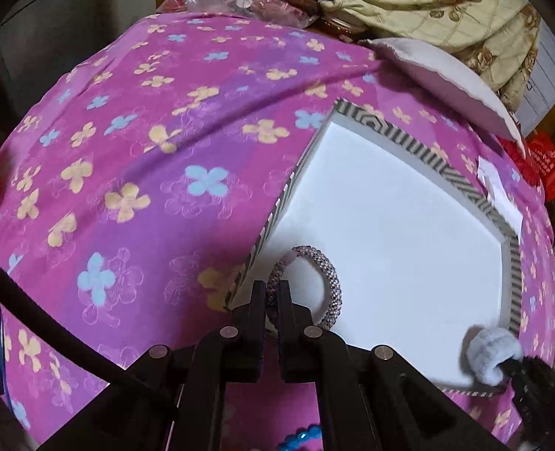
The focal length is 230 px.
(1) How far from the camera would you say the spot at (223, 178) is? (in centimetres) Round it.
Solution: Approx. 19 centimetres
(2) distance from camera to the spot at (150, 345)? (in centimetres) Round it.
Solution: Approx. 13 centimetres
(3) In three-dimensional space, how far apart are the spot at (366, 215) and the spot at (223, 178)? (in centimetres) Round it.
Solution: Approx. 13 centimetres
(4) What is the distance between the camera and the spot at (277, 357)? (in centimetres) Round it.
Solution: Approx. 14 centimetres
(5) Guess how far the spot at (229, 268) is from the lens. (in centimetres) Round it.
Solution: Approx. 16 centimetres
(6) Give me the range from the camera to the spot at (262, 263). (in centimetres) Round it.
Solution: Approx. 16 centimetres
